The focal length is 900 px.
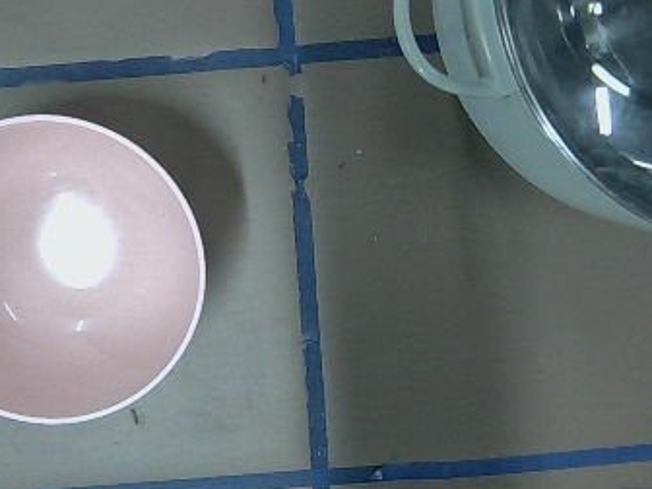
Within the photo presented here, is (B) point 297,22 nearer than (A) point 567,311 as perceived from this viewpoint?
Yes

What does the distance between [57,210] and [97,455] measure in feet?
0.466

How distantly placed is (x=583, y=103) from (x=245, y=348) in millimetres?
230

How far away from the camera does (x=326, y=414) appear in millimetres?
509

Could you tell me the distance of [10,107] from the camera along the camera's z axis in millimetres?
469

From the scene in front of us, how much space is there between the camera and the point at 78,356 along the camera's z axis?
46.6 centimetres

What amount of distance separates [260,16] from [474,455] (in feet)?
0.885

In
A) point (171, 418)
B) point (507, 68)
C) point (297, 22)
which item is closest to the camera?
point (507, 68)

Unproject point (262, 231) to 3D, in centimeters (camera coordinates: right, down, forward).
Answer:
(-3.4, -0.7, 48.8)

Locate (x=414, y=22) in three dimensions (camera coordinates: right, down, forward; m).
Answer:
(0.046, -0.116, 0.468)

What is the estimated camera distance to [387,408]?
1.675 feet

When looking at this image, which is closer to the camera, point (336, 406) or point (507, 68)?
point (507, 68)

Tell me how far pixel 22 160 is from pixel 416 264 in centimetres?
21.6

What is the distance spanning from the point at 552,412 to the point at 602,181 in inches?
7.74

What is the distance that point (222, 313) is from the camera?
495 mm

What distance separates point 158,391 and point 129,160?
0.454 feet

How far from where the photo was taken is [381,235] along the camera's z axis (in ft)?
1.616

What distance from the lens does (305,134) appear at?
480 millimetres

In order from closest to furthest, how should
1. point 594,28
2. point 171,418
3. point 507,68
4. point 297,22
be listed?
point 507,68
point 594,28
point 297,22
point 171,418

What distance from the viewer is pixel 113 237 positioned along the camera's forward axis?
18.69 inches

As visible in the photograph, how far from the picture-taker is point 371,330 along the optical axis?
0.502 meters

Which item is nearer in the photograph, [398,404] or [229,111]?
[229,111]

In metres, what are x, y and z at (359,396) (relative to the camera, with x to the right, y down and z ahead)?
(0.018, 0.085, 0.509)
